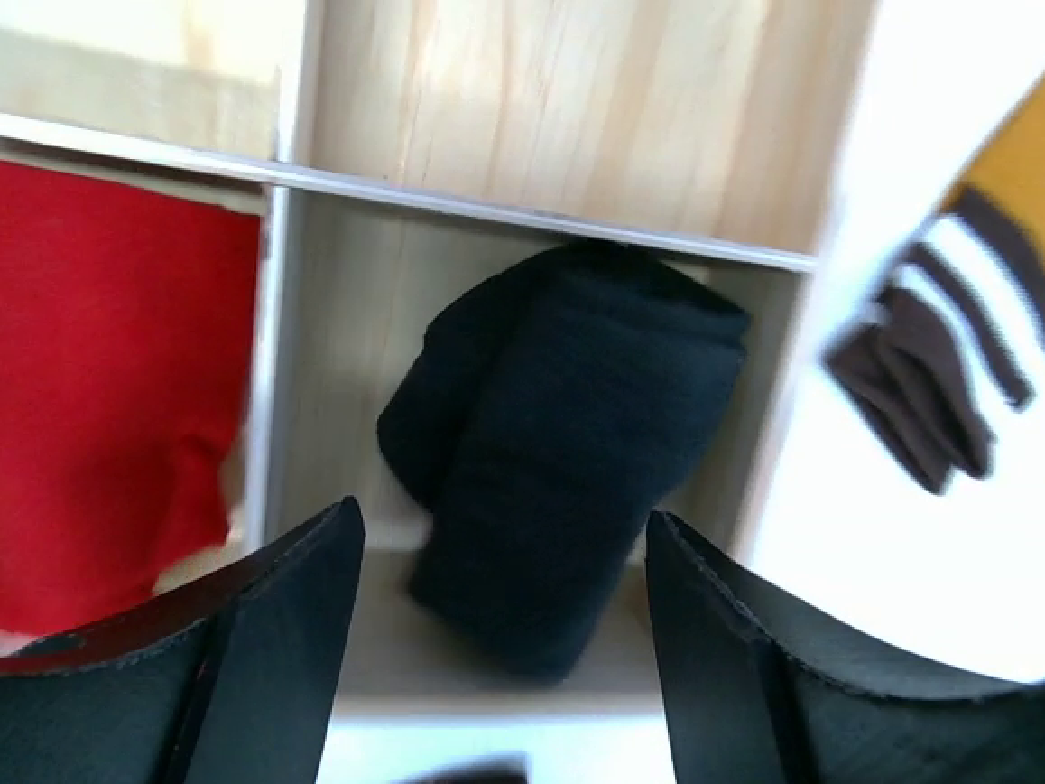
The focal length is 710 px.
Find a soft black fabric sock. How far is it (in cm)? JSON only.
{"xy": [600, 407], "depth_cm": 16.0}
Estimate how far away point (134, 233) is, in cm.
12.3
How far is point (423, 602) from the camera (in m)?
0.17
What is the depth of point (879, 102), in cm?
18.7
